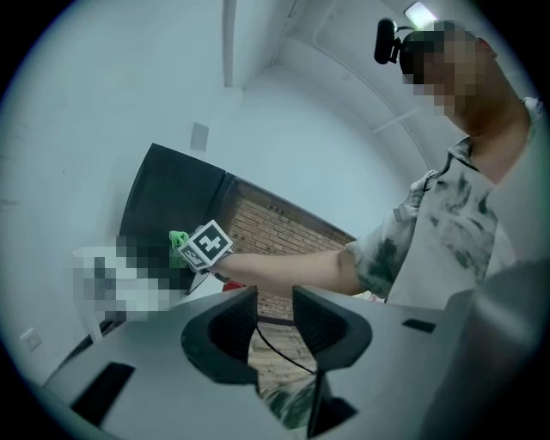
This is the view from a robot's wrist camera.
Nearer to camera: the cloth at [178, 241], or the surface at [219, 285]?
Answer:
Looks like the cloth at [178, 241].
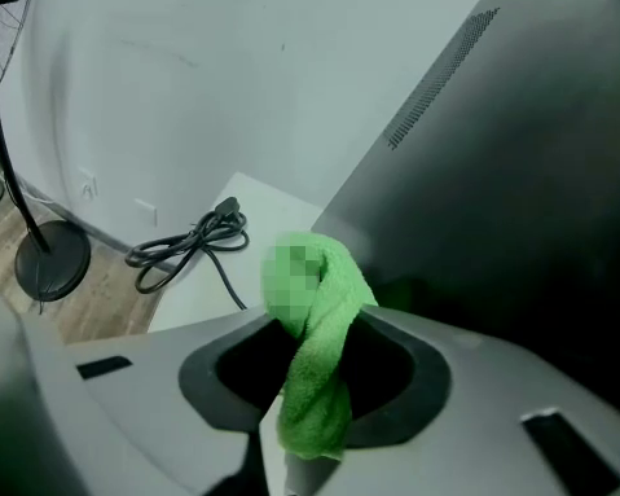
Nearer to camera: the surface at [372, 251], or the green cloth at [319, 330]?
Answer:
Looks like the green cloth at [319, 330].
